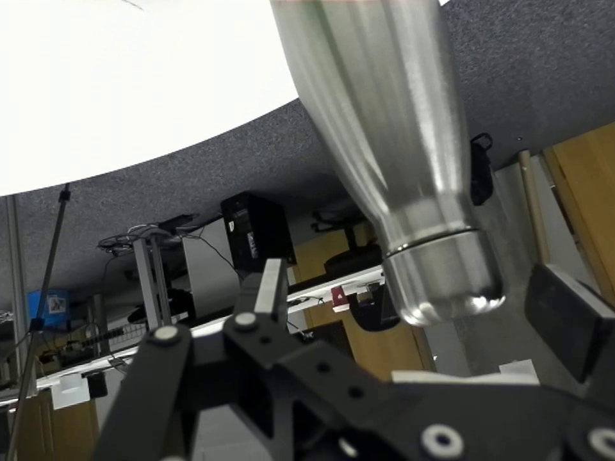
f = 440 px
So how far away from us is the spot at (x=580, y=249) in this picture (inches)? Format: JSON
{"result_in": 126.0}
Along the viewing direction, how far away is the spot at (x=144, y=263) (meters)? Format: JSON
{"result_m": 2.894}
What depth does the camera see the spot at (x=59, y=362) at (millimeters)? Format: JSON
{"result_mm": 3752}
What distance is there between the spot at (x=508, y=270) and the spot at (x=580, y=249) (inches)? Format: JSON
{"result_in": 24.5}
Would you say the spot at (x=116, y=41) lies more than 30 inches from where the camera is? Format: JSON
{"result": false}
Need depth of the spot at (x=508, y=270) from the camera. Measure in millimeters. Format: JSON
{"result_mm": 3053}
